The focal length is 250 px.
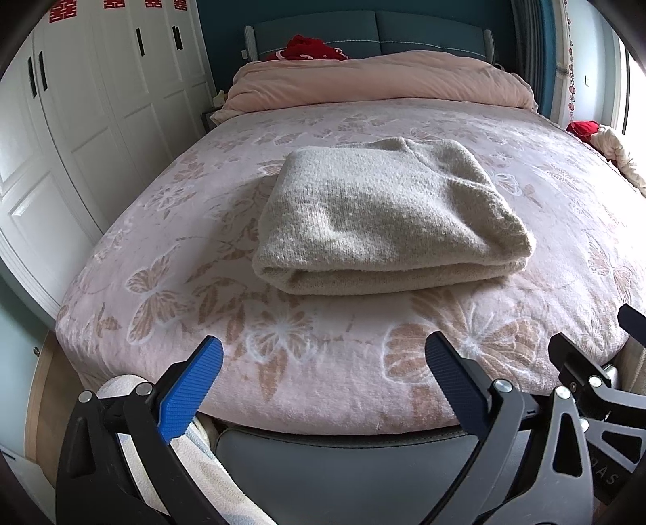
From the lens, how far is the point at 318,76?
0.820 m

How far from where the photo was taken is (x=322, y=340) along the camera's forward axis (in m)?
0.182

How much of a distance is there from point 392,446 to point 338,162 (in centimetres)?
26.5

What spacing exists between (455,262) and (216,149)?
2.086 feet

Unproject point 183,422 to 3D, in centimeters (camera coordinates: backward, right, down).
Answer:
(-6.4, -4.8, 5.5)

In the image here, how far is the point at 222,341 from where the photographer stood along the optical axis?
0.193 meters

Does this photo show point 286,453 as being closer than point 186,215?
Yes

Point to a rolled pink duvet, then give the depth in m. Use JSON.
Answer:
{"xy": [380, 81], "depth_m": 0.816}

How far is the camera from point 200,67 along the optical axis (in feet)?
4.571

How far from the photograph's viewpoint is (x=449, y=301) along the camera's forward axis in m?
0.191

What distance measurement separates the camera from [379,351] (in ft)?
0.563

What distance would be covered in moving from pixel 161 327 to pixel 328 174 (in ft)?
0.736

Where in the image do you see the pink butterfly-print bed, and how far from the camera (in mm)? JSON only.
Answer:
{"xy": [162, 250], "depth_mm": 295}

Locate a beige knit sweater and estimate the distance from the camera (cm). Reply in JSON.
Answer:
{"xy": [388, 218], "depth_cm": 18.7}

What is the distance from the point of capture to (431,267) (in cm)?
19.3

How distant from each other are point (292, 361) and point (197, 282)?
14.0 centimetres

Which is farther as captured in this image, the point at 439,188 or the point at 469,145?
the point at 469,145

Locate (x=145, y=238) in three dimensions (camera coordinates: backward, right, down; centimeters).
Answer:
(-32.8, -28.3, -4.0)

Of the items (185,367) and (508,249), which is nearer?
(185,367)

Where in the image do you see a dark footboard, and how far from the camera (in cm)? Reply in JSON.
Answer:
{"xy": [343, 465], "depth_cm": 12.6}

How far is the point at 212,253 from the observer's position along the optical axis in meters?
0.274
